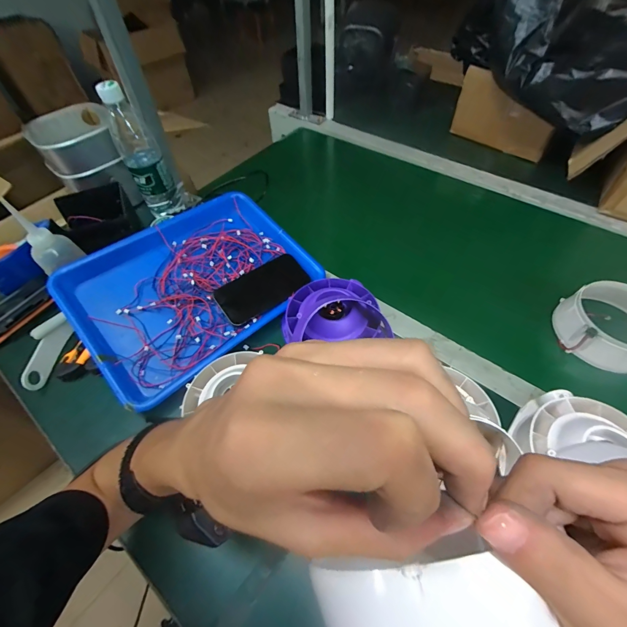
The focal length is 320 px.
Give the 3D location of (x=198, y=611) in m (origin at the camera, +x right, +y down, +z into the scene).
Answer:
(-0.109, 0.282, 0.304)

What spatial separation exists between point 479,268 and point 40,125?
1233mm

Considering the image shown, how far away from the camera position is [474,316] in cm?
118.4

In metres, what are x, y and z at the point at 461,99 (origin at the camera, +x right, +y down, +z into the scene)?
(0.340, -0.491, 0.739)

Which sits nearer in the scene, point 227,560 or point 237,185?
point 227,560

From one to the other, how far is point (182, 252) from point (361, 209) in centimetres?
75.9

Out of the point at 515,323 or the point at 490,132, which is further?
the point at 515,323

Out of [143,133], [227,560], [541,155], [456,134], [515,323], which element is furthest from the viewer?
[515,323]

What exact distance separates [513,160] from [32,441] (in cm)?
148.2

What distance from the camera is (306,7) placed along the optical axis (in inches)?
27.40

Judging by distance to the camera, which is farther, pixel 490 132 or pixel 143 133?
pixel 490 132

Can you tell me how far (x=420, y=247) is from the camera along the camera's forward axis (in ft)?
3.888

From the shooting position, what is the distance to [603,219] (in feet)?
1.947

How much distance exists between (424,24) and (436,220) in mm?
547

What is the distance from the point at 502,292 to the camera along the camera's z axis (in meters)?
1.125

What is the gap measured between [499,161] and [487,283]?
0.479 m

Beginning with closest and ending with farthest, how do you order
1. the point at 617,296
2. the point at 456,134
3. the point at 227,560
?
1. the point at 227,560
2. the point at 617,296
3. the point at 456,134

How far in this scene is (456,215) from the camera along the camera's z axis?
3.633ft

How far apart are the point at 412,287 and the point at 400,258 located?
0.125 m

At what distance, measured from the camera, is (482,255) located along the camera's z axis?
1.123 m

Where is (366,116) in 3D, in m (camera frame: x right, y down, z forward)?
(0.151, -0.561, 0.918)

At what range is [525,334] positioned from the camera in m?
1.095

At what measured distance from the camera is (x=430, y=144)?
99.0 cm
